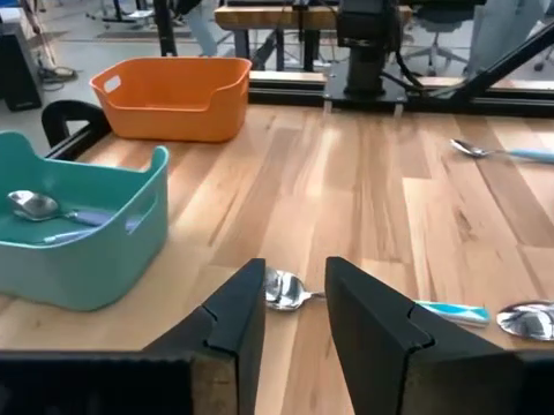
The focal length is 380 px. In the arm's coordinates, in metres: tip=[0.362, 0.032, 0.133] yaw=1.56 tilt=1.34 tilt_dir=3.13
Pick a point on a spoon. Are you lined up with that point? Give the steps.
Spoon: pixel (538, 321)
Where the gripper would land, going straight down: below the picture
Error right in the picture ≈ 0.175 m
Error up in the picture ≈ 0.092 m
Picture right, in the arm's axes = (cos(yaw), sin(yaw)) = (cos(1.56), sin(1.56)) = (0.011, 1.000)
Picture up, in the arm's axes = (-sin(yaw), cos(yaw)) = (-1.000, 0.011)
Move = error right · picture right + error up · picture up = 0.175 · (0.011, 1.000) + 0.092 · (-1.000, 0.011) = (-0.090, 0.176) m
New position = tip + move = (0.362, 0.032) + (-0.090, 0.176) = (0.272, 0.208) m
Distance to move = √((-0.090)² + 0.176²) = 0.198 m
Lined up (within 0.02 m)? 0.198 ≥ 0.02, so no
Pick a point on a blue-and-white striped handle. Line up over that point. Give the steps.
Blue-and-white striped handle: pixel (464, 315)
Where the gripper would land, going straight down: below the picture
Error right in the picture ≈ 0.125 m
Error up in the picture ≈ 0.096 m
Picture right, in the arm's axes = (cos(yaw), sin(yaw)) = (cos(1.56), sin(1.56)) = (0.011, 1.000)
Picture up, in the arm's axes = (-sin(yaw), cos(yaw)) = (-1.000, 0.011)
Move = error right · picture right + error up · picture up = 0.125 · (0.011, 1.000) + 0.096 · (-1.000, 0.011) = (-0.095, 0.126) m
New position = tip + move = (0.362, 0.032) + (-0.095, 0.126) = (0.267, 0.158) m
Distance to move = √((-0.095)² + 0.126²) = 0.158 m
Lined up before the move (within 0.02 m)? 0.158 ≥ 0.02, so no
